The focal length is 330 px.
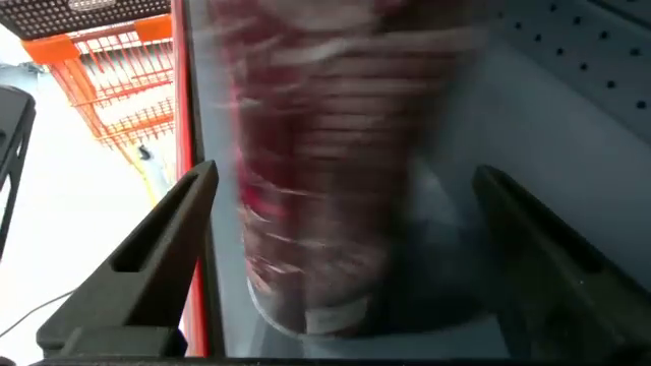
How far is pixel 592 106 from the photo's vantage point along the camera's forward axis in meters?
0.251

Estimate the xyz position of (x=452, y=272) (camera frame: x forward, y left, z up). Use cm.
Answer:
(17.3, -6.7, -4.7)

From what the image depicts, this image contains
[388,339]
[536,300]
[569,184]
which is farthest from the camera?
[569,184]

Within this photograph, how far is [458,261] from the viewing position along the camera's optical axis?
0.178 meters

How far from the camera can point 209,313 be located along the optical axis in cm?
16.1

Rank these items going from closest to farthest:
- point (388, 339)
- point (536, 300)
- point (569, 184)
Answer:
point (536, 300) < point (388, 339) < point (569, 184)

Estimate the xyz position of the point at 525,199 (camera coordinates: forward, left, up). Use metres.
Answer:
(0.097, -0.059, -0.004)

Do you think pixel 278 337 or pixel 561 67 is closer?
pixel 278 337

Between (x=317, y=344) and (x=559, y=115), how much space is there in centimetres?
25.3

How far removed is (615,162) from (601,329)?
0.714ft

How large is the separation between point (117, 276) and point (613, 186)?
0.270m

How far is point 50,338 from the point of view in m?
0.061

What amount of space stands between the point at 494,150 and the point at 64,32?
0.758 meters

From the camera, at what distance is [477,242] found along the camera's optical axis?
7.30 inches

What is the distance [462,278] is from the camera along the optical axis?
172 mm

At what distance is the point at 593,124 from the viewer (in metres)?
0.248

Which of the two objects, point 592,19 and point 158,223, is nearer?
point 158,223

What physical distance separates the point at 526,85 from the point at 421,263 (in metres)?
0.210

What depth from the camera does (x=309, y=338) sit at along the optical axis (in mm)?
152

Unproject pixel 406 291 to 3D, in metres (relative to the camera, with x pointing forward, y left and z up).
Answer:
(0.168, -0.041, -0.054)

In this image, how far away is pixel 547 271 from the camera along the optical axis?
81 mm

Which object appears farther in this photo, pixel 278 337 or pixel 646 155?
pixel 646 155

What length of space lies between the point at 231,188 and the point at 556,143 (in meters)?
0.231
